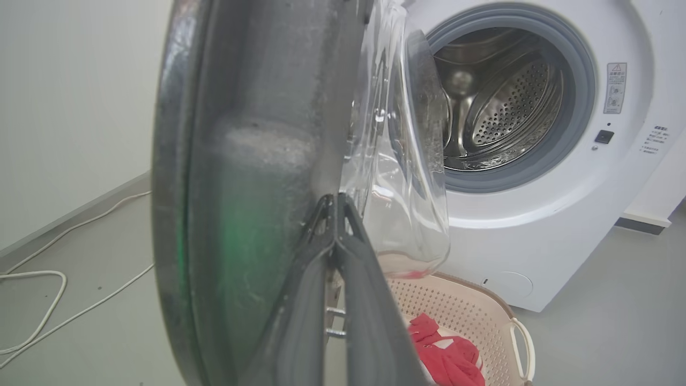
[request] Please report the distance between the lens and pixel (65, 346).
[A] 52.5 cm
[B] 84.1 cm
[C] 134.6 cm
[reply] [A] 52.5 cm
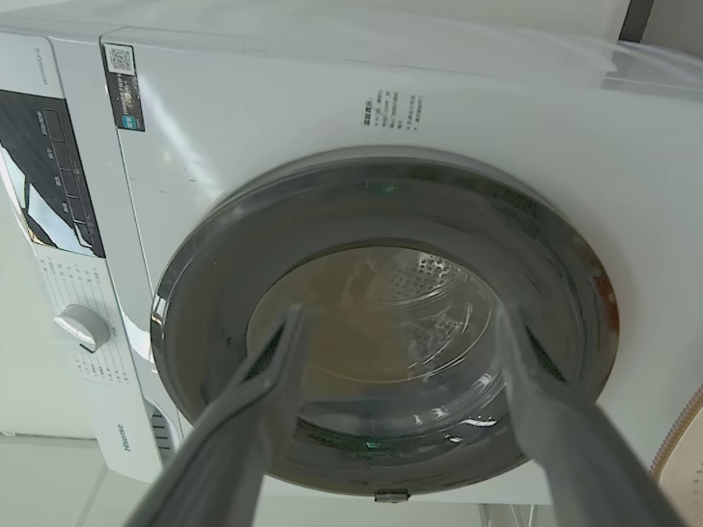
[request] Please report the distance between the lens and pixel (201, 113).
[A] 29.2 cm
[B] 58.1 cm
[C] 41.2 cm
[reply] [C] 41.2 cm
